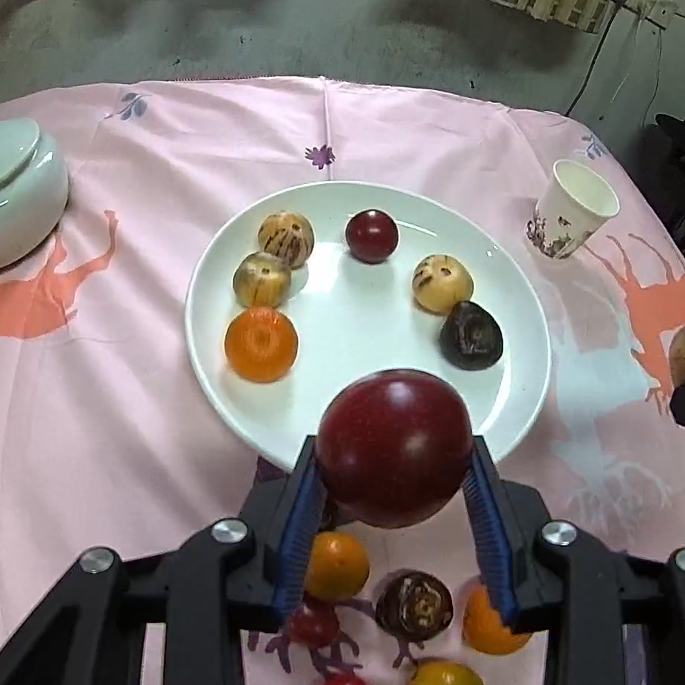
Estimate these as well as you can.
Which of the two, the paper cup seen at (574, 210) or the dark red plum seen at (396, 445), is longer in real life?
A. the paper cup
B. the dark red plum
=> A
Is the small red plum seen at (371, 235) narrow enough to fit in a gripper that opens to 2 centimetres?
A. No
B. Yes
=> A
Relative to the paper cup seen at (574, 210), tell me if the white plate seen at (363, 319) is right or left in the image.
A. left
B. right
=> A
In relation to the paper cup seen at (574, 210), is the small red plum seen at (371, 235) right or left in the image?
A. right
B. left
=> B
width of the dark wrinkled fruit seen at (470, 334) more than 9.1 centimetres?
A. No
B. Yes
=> A
